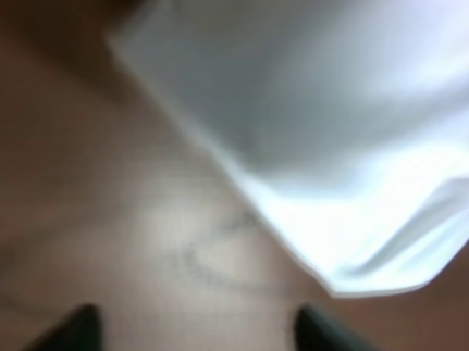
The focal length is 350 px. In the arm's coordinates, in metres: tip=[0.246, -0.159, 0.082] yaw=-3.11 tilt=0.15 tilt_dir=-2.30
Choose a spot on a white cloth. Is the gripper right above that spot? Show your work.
White cloth: at (360, 104)
Going straight down, the gripper lands at: (178, 200)
Offset right in the image ≈ 0.090 m
Offset up in the image ≈ 0.048 m
Image right, in the arm's axes = (cos(yaw), sin(yaw)) = (cos(-3.11), sin(-3.11)) = (-1.000, -0.032)
Image up, in the arm's axes = (-sin(yaw), cos(yaw)) = (0.032, -1.000)
Move = offset right × image right + offset up × image up = 0.090 × (-1.000, -0.032) + 0.048 × (0.032, -1.000) = (-0.088, -0.051) m
New position = tip + move = (0.246, -0.159) + (-0.088, -0.051) = (0.158, -0.210) m
Length of the move = √((-0.088)² + (-0.051)²) = 0.102 m
Lined up (within 0.02 m)? 0.102 ≥ 0.02, so no
